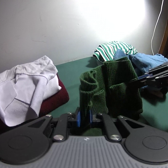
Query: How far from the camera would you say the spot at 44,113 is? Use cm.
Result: 23.1 cm
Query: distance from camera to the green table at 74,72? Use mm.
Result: 400 mm
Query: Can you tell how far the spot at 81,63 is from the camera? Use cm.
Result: 45.6 cm
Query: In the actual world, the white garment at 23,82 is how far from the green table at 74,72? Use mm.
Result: 216 mm
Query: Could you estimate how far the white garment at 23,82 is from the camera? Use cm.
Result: 22.9 cm
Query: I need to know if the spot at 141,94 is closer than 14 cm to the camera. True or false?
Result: false
